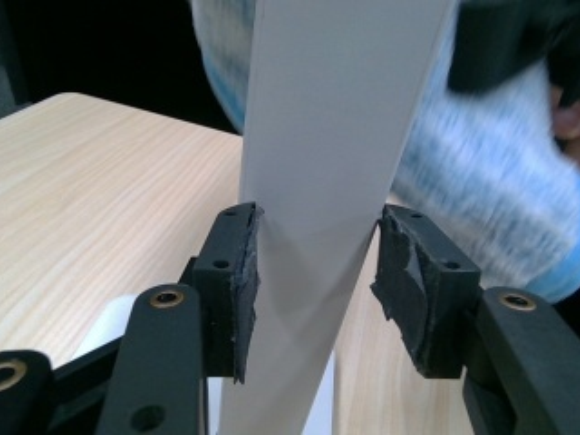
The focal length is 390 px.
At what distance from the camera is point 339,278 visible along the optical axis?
0.382 feet

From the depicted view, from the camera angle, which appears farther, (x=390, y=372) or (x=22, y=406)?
(x=390, y=372)

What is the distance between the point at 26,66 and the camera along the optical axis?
4.495 ft

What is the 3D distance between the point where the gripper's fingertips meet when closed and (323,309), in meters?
0.03

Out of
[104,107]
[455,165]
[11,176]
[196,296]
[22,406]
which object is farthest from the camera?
[104,107]

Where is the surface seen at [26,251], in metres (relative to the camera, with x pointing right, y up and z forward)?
(-0.225, -0.029, 0.330)

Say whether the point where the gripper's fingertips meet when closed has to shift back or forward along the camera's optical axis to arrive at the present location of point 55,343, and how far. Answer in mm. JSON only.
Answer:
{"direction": "forward", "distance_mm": 156}

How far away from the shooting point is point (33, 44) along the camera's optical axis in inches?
51.45

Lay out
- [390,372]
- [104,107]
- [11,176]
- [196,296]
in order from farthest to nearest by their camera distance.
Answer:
[104,107], [11,176], [390,372], [196,296]

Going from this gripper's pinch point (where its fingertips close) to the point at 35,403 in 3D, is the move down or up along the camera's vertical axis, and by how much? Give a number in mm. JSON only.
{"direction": "down", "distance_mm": 19}

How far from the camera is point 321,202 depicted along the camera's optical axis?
3.88 inches

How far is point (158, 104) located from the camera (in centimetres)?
125.3

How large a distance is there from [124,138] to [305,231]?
456 mm

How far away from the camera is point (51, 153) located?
17.65 inches

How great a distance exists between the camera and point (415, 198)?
0.354 ft

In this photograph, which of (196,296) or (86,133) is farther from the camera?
(86,133)

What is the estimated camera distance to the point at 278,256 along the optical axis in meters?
0.11

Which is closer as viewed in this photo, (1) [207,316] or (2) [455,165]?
(1) [207,316]

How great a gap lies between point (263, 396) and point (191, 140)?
410 mm

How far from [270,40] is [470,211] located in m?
0.08

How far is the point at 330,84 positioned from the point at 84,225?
13.58 inches

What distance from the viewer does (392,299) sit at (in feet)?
0.31

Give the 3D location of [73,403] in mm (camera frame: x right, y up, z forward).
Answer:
(-34, -30, 62)

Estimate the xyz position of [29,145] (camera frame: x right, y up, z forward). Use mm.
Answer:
(-306, 84, 454)

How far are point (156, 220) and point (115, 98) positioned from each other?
3.638 ft

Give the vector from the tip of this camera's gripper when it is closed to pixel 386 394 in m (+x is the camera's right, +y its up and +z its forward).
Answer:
(0.059, -0.118, 0.164)

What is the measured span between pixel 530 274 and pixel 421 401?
0.19m
